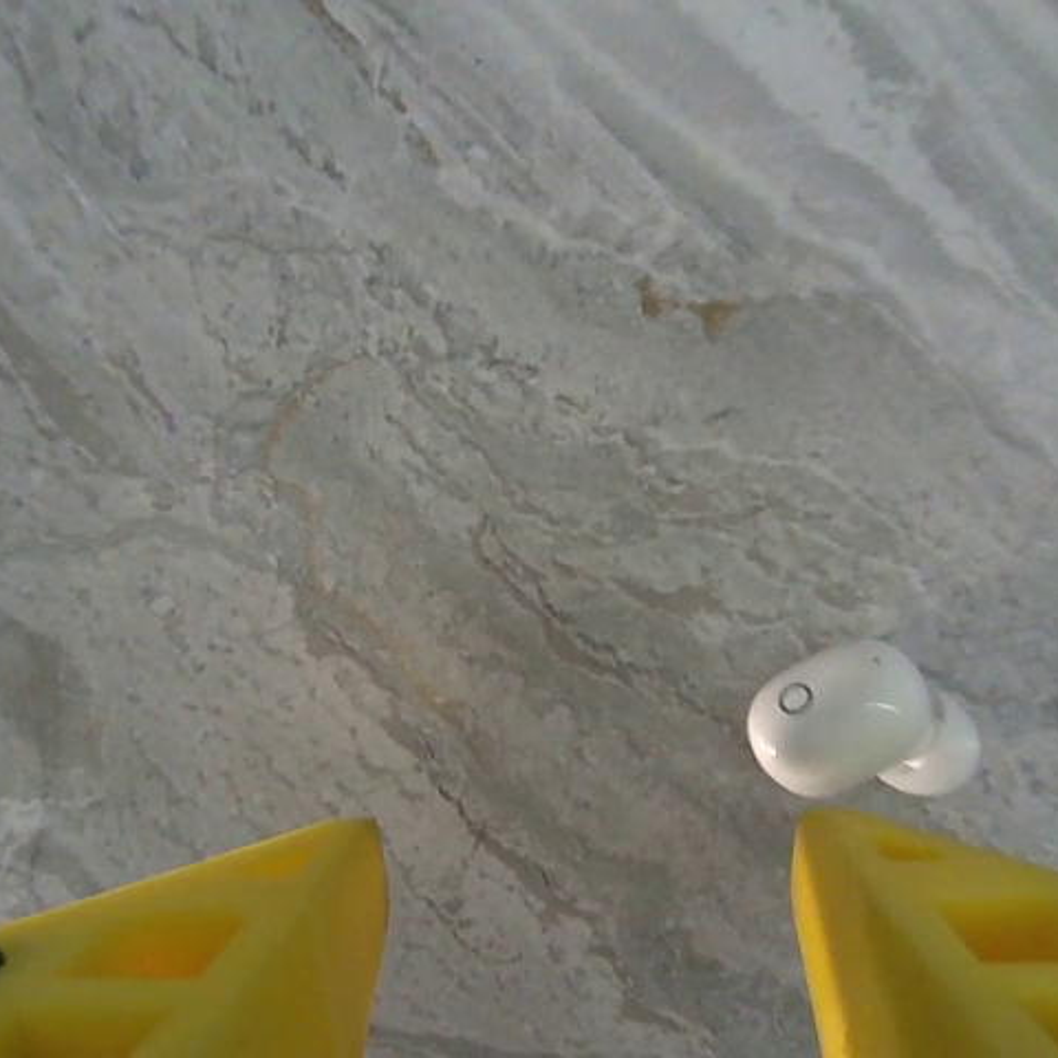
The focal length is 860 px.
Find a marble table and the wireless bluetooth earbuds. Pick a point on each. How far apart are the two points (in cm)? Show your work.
Marble table: at (314, 331), depth ≈ 10.5 cm
Wireless bluetooth earbuds: at (854, 719), depth ≈ 10.3 cm
Gap across the image ≈ 8.0 cm
Depth gap = 10.5 − 10.3 = 0.2 cm
Distance = √(gap across the image² + depth gap²) = √(8.0² + 0.2²) = 8.0 cm
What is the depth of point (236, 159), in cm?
10.1
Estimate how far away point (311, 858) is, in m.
0.079
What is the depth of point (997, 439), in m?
0.101
